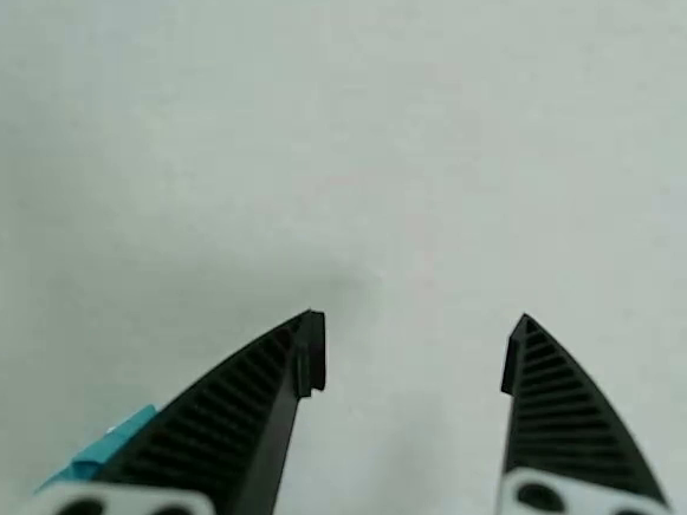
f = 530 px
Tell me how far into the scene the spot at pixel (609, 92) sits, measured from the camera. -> about 0.165 meters
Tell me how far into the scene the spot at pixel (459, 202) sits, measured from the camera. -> about 0.176 meters
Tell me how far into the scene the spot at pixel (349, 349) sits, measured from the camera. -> about 0.187 meters
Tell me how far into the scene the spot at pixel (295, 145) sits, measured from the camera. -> about 0.183 meters
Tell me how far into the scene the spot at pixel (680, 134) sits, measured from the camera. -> about 0.163 meters
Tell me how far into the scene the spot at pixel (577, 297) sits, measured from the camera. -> about 0.173 meters
